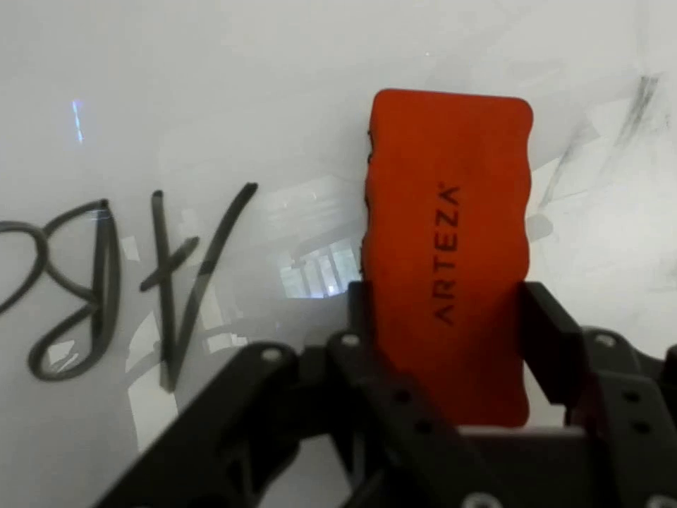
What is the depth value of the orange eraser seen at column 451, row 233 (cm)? roughly 16.4 cm
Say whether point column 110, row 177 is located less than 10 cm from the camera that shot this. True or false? false
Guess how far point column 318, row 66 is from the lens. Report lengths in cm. roughly 20.4 cm
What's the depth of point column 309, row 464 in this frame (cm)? roughly 19.1 cm
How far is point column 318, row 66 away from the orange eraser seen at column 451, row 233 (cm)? roughly 8.9 cm
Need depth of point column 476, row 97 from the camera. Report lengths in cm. roughly 17.0 cm
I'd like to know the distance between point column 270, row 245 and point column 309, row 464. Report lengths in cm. roughly 8.3 cm
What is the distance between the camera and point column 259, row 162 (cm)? roughly 20.1 cm
